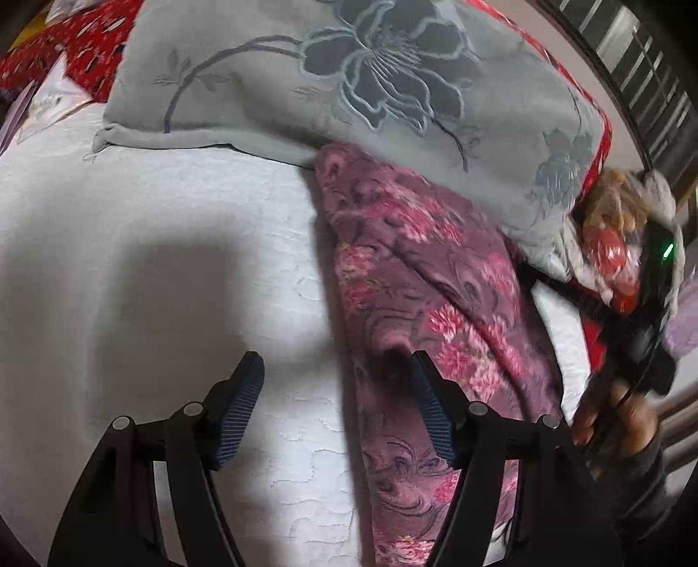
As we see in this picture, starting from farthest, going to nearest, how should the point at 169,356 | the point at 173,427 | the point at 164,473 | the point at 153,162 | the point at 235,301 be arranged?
1. the point at 153,162
2. the point at 235,301
3. the point at 169,356
4. the point at 164,473
5. the point at 173,427

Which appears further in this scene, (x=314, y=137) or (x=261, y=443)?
(x=314, y=137)

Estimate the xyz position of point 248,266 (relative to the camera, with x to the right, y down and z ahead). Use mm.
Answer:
(-60, -14, 176)

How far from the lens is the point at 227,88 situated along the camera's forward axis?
16.9cm

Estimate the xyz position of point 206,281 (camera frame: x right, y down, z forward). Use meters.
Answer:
(-0.084, -0.004, 0.160)

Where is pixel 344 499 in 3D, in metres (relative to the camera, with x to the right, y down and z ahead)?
(0.004, 0.125, 0.122)

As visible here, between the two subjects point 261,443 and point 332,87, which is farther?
point 332,87

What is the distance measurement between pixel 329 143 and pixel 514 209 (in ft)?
0.79

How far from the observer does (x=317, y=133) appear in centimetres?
21.3

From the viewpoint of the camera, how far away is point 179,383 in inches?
4.90

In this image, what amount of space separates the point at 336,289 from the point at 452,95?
0.21 m

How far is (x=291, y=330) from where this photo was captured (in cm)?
16.5

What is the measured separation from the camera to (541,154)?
221 mm

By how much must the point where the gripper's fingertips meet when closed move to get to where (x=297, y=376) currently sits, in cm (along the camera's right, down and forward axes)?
(-2.3, 1.8, 2.2)

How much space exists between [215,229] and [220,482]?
166mm

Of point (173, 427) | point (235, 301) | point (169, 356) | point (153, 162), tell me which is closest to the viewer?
point (173, 427)

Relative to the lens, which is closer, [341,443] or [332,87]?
[341,443]

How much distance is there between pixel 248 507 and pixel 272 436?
4.7cm

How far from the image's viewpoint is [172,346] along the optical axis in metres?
0.13

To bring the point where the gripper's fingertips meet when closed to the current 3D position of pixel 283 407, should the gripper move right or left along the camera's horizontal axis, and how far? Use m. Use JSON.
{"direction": "left", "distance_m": 0.030}

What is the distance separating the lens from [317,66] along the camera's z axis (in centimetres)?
16.9

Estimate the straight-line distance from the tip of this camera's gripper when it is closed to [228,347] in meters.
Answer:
0.07

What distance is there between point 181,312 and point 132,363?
0.149ft

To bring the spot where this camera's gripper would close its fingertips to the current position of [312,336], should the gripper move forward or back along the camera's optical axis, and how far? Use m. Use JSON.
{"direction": "forward", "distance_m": 0.037}

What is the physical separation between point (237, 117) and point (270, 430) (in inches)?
9.84

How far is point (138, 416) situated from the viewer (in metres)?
0.10

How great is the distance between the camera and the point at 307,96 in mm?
183
